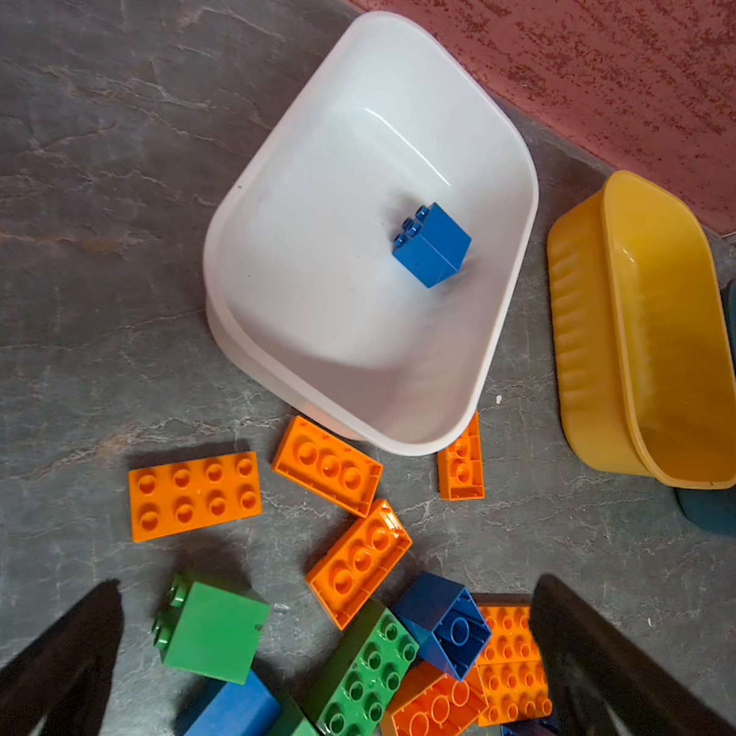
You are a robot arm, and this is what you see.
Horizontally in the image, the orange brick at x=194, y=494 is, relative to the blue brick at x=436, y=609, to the left.
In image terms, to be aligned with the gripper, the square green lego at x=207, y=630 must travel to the right.
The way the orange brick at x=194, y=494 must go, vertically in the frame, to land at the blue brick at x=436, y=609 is down.
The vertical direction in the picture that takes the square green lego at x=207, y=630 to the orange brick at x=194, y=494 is up.
